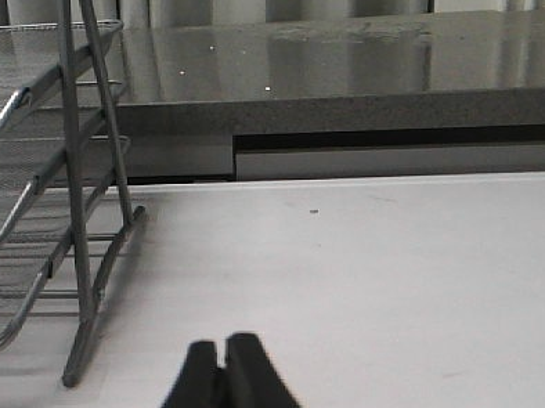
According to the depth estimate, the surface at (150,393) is 16.9 inches from the camera.
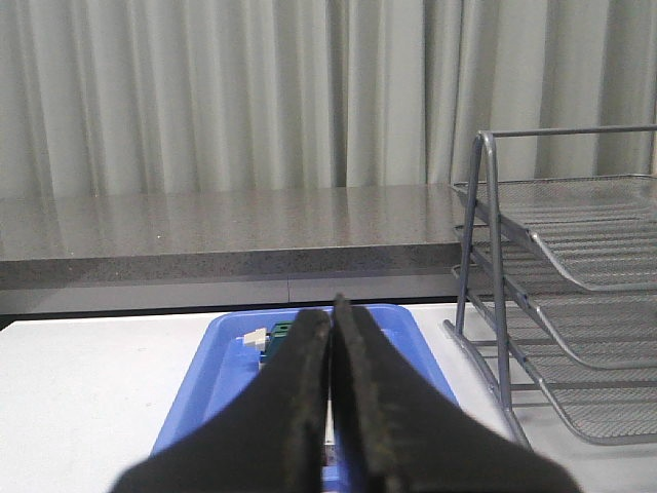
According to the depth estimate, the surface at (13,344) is 27.2 inches from the camera.
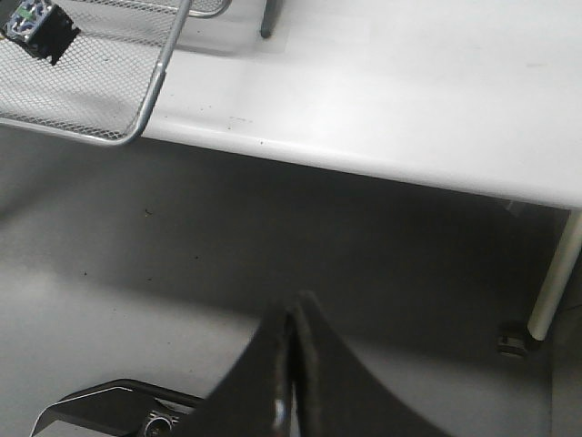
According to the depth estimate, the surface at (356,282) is 42.4 inches from the camera.
